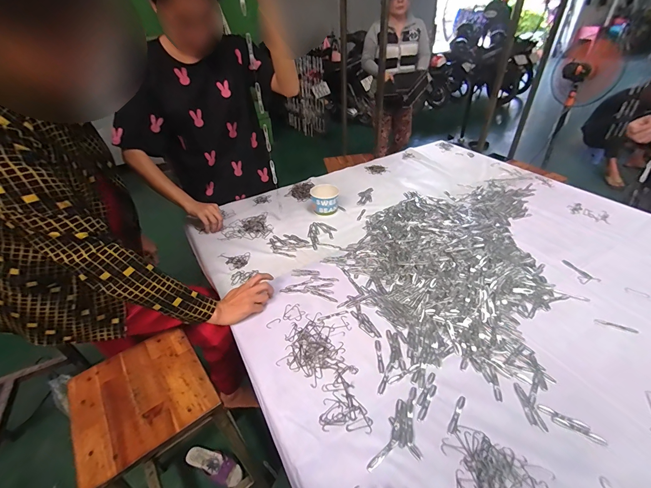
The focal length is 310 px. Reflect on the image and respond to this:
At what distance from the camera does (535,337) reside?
0.613 metres

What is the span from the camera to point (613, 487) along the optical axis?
0.417 metres

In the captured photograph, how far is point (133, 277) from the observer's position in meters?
0.564

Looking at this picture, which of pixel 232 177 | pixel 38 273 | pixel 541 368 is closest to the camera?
pixel 541 368

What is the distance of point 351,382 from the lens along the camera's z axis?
554 millimetres

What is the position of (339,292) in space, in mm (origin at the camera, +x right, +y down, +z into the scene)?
(32, 116, 730)

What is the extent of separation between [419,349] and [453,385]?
0.084 metres

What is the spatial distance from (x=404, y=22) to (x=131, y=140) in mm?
2017

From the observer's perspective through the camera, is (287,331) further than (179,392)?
No

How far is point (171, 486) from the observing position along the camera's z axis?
108.6cm

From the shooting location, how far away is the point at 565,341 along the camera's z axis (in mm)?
605

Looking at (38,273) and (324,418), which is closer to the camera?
(324,418)

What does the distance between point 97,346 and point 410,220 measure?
4.052 ft

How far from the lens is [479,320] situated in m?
0.628

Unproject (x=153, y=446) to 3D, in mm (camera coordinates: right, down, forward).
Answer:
(-356, 419, 636)

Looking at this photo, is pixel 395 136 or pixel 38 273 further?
pixel 395 136

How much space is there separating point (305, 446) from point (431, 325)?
331 mm

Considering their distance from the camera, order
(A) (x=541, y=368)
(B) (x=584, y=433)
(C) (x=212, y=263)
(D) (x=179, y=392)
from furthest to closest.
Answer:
(C) (x=212, y=263), (D) (x=179, y=392), (A) (x=541, y=368), (B) (x=584, y=433)

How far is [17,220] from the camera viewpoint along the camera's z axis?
0.499 metres

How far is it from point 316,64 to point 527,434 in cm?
179.1

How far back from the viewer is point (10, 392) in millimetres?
1034

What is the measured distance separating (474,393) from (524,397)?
8.0 cm

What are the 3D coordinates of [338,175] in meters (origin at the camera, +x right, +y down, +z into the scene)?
(0.050, -0.273, 1.225)
